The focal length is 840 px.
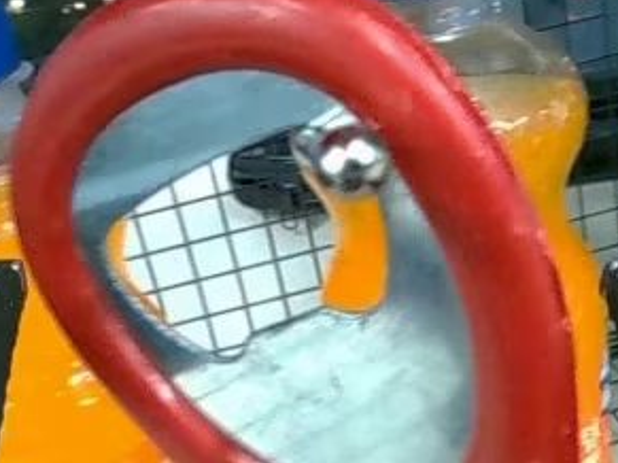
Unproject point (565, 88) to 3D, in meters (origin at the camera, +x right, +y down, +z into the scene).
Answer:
(0.049, -0.028, 0.166)

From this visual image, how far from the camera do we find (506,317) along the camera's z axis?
0.06m

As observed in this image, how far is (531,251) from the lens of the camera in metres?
0.06

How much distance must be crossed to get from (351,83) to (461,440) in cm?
3.1

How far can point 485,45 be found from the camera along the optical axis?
0.16m

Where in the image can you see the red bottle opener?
(359,355)

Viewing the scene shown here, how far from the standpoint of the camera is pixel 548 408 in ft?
0.21

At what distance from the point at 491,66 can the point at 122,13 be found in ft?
0.33

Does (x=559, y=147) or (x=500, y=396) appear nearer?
(x=500, y=396)

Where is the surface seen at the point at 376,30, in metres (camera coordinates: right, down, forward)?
(0.005, -0.014, 0.061)

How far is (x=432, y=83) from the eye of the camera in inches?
2.42

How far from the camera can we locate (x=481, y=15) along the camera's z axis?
0.521 ft

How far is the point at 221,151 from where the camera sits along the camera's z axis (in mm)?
76

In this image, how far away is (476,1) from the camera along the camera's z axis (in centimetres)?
15.8

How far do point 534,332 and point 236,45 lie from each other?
0.03 meters

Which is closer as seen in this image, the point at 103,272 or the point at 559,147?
the point at 103,272

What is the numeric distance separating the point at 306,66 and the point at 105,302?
0.095 ft
